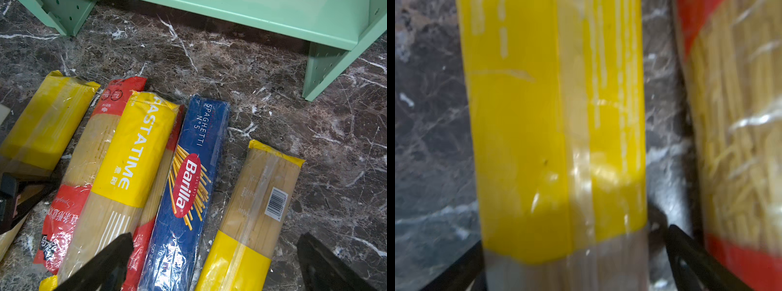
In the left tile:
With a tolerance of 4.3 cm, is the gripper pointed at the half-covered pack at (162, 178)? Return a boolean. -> False
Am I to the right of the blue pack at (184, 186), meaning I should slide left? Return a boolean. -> True
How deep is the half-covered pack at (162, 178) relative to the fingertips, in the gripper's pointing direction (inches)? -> I'd say 5.5 in.
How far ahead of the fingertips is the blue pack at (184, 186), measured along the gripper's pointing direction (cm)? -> 12.1 cm from the fingertips.
